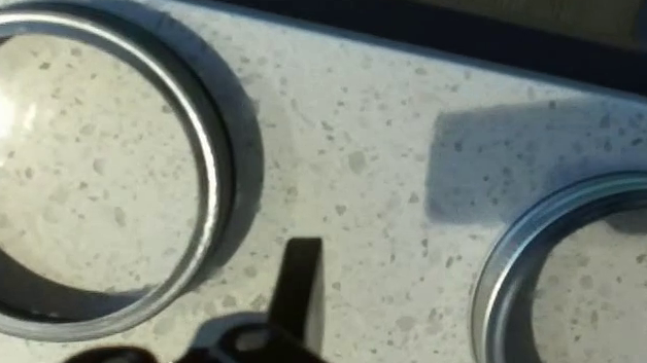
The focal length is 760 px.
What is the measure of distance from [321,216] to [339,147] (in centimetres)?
2.0

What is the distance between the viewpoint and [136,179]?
20.9 cm

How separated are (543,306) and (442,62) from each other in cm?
7.7

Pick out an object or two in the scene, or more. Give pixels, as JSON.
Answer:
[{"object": "silver jar band", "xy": [515, 316]}]

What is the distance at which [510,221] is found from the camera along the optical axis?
0.687 ft

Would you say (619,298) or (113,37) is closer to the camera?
(113,37)

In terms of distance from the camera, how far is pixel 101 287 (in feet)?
0.713

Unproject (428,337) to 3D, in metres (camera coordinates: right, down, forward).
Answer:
(0.031, 0.046, 0.219)

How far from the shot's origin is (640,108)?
200 millimetres

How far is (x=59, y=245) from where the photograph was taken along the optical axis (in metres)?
0.214

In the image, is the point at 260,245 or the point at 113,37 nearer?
the point at 113,37

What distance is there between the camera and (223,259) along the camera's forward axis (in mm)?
214

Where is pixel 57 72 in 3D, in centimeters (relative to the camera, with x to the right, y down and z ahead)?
(-6.9, -2.8, 20.2)

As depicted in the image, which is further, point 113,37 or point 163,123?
point 163,123

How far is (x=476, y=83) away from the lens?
20.0 cm

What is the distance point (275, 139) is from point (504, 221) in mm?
68

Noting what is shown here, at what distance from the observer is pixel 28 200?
211 mm
